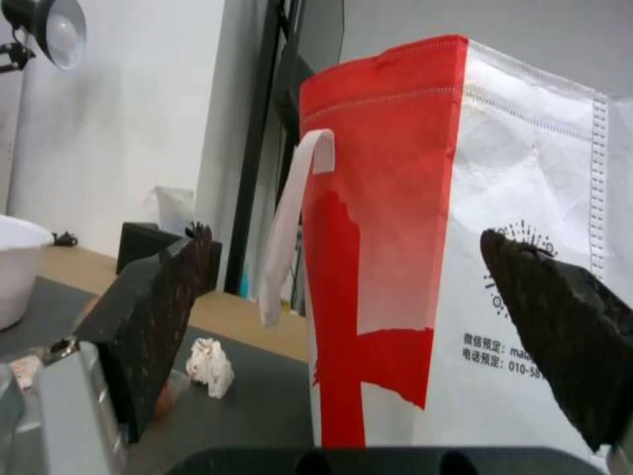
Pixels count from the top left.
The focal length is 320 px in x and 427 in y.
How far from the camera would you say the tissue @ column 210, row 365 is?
Looks like 41.7 cm.
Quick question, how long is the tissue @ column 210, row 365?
around 6.7 cm
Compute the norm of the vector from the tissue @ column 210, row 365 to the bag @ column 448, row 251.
34.2 cm
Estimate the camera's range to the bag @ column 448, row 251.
It's 17.7 cm away.
